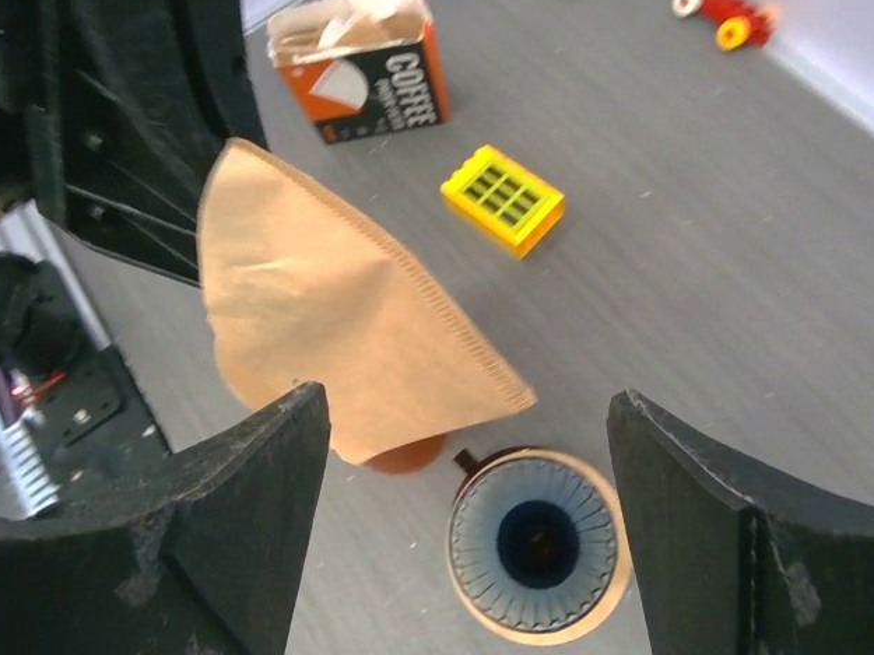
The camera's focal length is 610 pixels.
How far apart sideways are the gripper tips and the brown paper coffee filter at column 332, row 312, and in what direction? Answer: 0.04 meters to the left.
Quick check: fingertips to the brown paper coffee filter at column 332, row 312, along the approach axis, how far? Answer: 0.04 meters.
